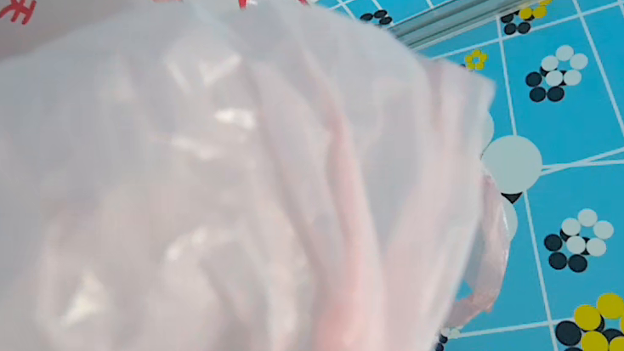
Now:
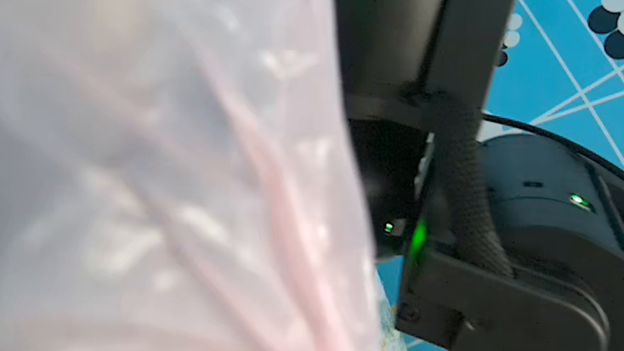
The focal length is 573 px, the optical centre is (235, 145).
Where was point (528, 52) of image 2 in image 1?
[586, 94]
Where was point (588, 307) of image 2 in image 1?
moved
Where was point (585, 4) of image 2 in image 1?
out of view
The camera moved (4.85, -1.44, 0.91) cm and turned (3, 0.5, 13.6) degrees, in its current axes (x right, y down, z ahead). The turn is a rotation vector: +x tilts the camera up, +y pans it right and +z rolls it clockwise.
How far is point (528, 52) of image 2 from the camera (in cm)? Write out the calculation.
Same point in image 1: (586, 94)
Lens distortion: small, but non-square pixels can throw off triangulation
Depth: about 75.2 cm
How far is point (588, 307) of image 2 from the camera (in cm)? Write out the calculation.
Same point in image 1: it moved, so can't triangulate
Depth: about 16.4 cm
